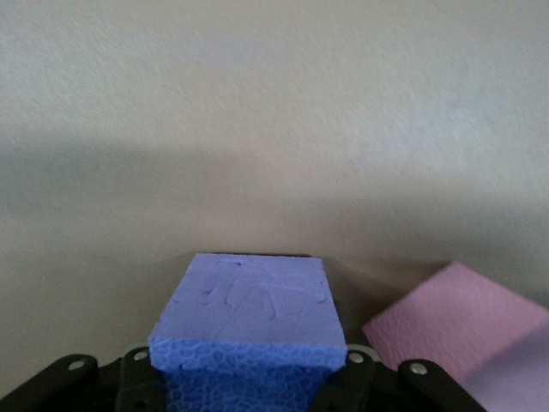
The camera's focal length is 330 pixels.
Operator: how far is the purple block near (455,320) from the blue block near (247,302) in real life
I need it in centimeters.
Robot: 8.9
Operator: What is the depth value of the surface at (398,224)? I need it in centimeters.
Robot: 16.2
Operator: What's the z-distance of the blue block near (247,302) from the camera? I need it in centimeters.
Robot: 11.5
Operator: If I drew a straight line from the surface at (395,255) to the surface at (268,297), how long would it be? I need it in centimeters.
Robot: 7.7
